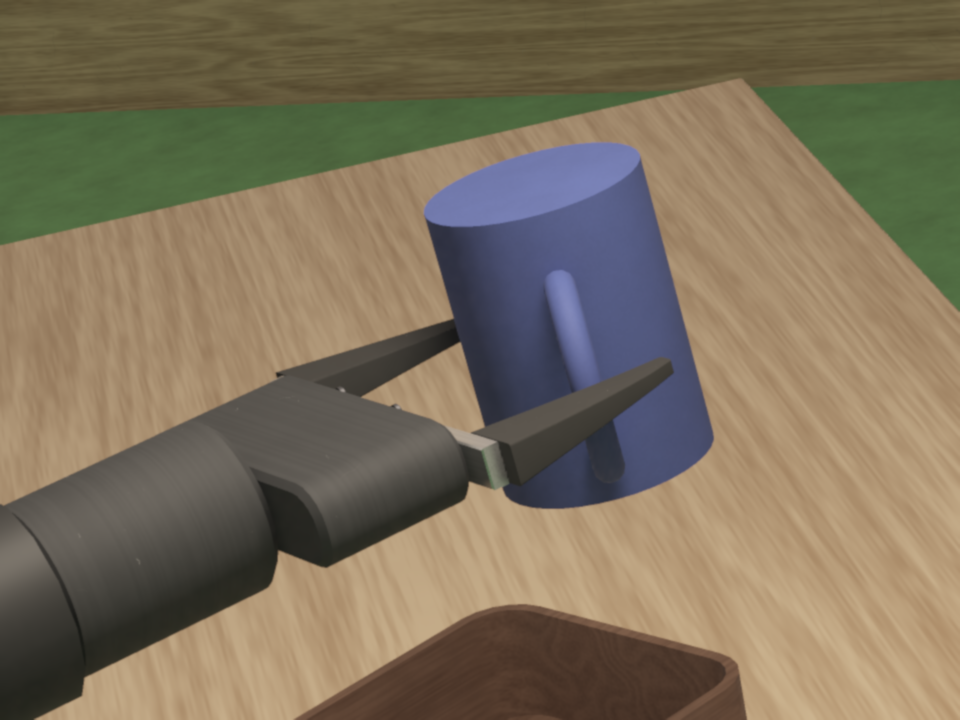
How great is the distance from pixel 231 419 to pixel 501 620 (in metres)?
0.447

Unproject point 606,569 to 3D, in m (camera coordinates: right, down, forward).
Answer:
(0.058, 0.096, 1.719)

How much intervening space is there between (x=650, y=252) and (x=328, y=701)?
1.362ft

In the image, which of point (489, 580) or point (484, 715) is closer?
point (484, 715)

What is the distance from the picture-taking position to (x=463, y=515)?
1806mm

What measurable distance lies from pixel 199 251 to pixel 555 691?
2.393 feet

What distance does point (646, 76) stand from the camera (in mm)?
4431

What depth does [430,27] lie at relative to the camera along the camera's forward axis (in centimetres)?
452.3

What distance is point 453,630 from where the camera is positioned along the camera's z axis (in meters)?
1.562

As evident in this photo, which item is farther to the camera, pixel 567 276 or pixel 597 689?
pixel 597 689

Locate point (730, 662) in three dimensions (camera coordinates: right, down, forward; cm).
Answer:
(10.0, 12.1, 148.8)

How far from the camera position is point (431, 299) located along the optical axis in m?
2.096

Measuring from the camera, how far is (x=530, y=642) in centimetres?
157.3

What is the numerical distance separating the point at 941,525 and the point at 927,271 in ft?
6.710

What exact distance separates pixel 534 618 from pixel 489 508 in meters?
0.246

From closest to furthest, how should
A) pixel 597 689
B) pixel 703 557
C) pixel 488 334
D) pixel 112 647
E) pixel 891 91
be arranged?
pixel 112 647
pixel 488 334
pixel 597 689
pixel 703 557
pixel 891 91

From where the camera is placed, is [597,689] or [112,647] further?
[597,689]

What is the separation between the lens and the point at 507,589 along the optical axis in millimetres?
1718

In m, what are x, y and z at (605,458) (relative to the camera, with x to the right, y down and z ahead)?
(0.038, 0.030, 1.128)

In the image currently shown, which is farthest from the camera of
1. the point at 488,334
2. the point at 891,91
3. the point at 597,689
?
the point at 891,91

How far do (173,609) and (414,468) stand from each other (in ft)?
0.265

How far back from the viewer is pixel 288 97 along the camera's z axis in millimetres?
4645

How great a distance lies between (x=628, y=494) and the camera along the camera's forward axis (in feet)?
3.829
